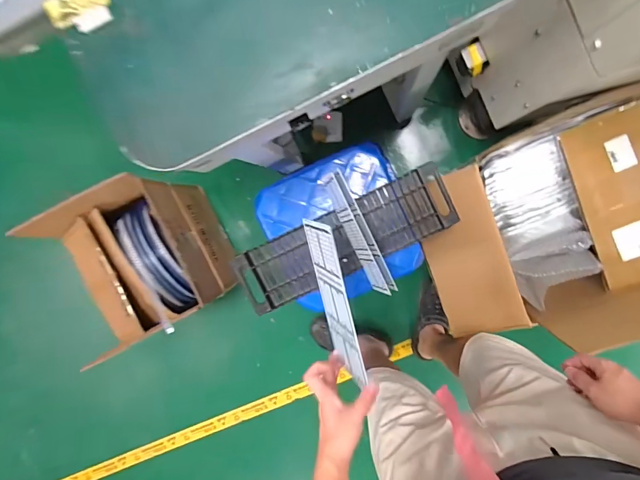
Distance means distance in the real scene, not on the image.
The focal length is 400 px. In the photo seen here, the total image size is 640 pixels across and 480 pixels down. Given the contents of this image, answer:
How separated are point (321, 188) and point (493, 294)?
1.526 feet

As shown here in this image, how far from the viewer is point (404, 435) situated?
635 mm

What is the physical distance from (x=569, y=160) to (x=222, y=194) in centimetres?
99.0

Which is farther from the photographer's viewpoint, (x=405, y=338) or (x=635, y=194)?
(x=405, y=338)

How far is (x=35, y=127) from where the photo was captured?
1.775 meters

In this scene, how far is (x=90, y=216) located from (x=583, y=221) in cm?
121.4

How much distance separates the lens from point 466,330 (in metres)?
0.970

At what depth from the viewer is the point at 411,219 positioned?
2.687 feet

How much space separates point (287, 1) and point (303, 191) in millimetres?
496

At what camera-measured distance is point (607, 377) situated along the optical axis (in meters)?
0.517

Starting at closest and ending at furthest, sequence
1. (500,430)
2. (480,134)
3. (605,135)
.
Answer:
(500,430), (605,135), (480,134)

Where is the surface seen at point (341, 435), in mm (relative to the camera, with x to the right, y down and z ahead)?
(30, 259, 527)

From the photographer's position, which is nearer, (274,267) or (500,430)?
(500,430)

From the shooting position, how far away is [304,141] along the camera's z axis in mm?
1239

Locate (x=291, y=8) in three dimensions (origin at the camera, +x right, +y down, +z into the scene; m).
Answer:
(-0.025, -0.212, 0.367)

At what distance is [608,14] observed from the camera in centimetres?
48.0

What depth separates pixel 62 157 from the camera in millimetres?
1862

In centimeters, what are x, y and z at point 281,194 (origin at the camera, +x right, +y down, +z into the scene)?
(-8.1, -9.7, 86.0)

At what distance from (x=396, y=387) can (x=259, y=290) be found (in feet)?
1.116

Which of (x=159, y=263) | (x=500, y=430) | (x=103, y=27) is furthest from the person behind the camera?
(x=159, y=263)

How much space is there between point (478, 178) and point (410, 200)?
0.649 ft

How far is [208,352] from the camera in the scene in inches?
57.87

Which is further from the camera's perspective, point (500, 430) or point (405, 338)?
point (405, 338)
